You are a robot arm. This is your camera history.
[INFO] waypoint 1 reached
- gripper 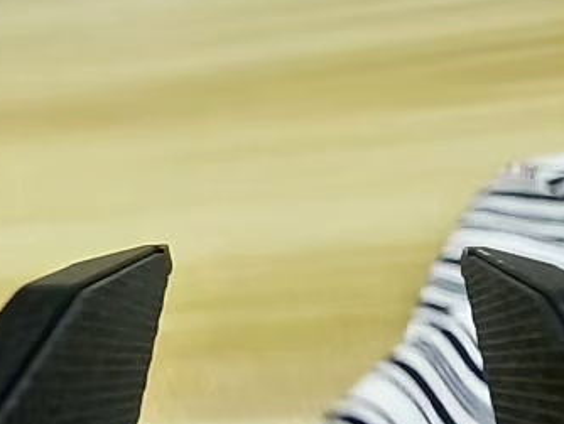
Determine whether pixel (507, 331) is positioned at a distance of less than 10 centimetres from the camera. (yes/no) yes
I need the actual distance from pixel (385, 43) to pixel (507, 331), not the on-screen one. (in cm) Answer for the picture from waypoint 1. about 23.1 centimetres
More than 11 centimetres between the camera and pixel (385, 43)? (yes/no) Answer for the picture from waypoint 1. yes
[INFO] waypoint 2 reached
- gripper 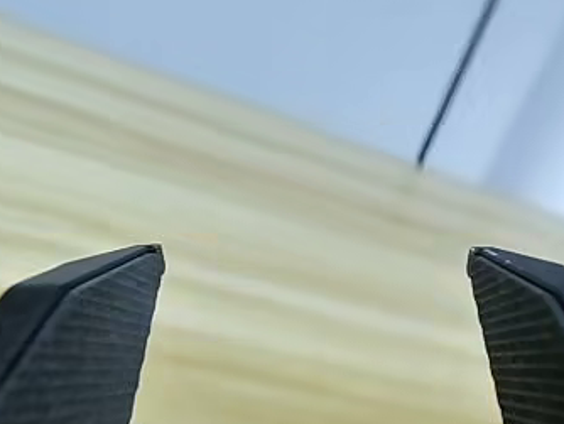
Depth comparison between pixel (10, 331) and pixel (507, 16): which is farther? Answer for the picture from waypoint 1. pixel (507, 16)
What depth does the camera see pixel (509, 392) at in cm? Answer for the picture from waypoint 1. about 7.5 centimetres
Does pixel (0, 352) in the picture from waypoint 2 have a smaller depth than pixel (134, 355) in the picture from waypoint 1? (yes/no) yes
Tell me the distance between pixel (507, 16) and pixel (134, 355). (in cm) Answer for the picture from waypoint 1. about 27.7 centimetres
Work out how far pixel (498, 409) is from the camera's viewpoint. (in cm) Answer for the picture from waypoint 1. about 8.1 centimetres
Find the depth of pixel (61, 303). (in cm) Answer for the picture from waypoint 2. about 7.0 centimetres
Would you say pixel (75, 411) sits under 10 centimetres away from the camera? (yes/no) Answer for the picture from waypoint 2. yes
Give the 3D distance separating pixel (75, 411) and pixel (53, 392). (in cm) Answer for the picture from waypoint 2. about 0.7 centimetres
